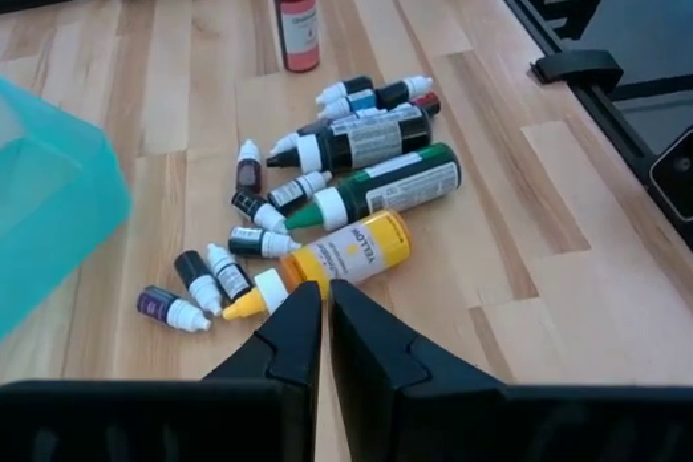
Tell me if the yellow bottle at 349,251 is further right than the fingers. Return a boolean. True
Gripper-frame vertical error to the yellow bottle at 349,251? Down: 4.4 cm
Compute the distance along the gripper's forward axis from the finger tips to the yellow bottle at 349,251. About 13.6 cm
